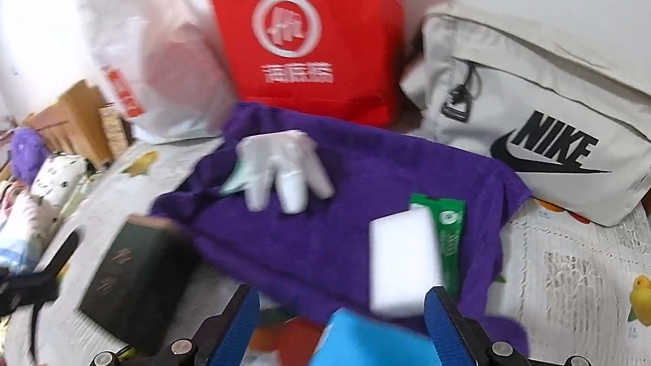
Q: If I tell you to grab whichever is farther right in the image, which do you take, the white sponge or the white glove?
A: The white sponge
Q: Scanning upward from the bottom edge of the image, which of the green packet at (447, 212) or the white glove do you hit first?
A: The green packet
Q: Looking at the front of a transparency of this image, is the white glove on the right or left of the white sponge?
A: Left
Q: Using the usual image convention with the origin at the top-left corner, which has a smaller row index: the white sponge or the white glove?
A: The white glove
